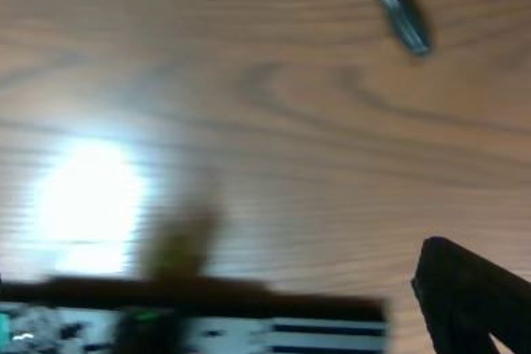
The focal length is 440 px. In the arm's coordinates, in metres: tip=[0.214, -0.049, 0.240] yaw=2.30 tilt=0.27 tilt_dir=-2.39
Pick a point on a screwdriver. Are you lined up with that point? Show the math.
Screwdriver: pixel (403, 12)
Spot straight below the gripper: (206, 107)
Error right in the image ≈ 0.137 m
Error up in the image ≈ 0.071 m
Image right, in the arm's axes = (cos(yaw), sin(yaw)) = (cos(2.30), sin(2.30)) = (-0.666, 0.746)
Image up, in the arm's axes = (-sin(yaw), cos(yaw)) = (-0.746, -0.666)
Move = error right · image right + error up · image up = 0.137 · (-0.666, 0.746) + 0.071 · (-0.746, -0.666) = (-0.144, 0.055) m
New position = tip + move = (0.214, -0.049) + (-0.144, 0.055) = (0.070, 0.006) m
Length of the move = √((-0.144)² + 0.055²) = 0.154 m
Lined up (within 0.02 m)? 0.154 ≥ 0.02, so no
